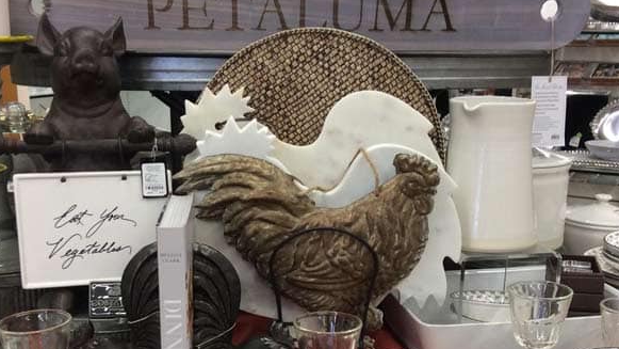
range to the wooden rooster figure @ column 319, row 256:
157 cm
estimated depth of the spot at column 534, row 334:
149 cm
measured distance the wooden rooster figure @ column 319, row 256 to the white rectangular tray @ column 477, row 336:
22 cm
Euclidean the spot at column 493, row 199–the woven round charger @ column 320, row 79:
29 cm
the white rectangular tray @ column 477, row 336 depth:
155 cm
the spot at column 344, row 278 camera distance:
158 cm
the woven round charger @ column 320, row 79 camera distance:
170 cm
